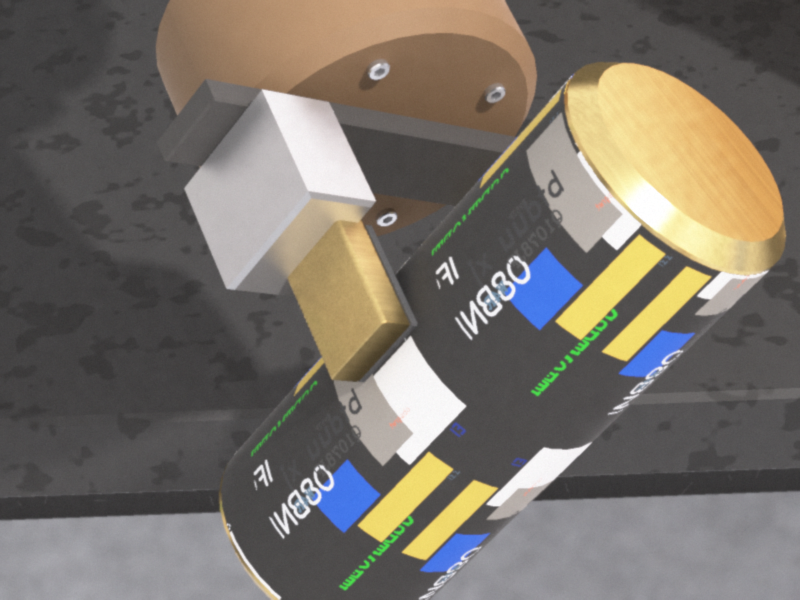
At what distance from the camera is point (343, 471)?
1.570 feet

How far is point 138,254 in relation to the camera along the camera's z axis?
707 mm

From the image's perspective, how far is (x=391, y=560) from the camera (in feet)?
1.59

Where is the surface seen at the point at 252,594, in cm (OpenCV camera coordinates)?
(-10.9, 21.8, 173.9)

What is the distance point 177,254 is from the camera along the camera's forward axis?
70.6 centimetres

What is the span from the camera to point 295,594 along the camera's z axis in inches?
19.49

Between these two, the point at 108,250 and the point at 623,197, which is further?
the point at 108,250

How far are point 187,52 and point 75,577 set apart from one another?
51.04 inches

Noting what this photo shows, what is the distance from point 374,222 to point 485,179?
0.274 feet

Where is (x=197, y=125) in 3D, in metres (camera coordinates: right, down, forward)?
(-0.041, -0.035, 0.477)

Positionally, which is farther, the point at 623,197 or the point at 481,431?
the point at 481,431

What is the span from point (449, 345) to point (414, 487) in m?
0.03

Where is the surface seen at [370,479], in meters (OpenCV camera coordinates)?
(-0.006, 0.036, 0.476)

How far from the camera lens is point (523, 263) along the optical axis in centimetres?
44.4

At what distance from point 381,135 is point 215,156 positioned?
4.0 cm

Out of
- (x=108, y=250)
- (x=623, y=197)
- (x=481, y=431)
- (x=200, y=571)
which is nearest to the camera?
(x=623, y=197)

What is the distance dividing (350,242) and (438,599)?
1.28 metres

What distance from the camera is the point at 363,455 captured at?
475mm

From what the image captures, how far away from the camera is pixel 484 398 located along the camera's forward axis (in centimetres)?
45.7

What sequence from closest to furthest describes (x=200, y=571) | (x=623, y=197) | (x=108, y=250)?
(x=623, y=197)
(x=108, y=250)
(x=200, y=571)

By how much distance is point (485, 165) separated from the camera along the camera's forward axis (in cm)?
52.7

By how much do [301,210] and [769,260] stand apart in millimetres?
92

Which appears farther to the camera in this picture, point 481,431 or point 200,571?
point 200,571
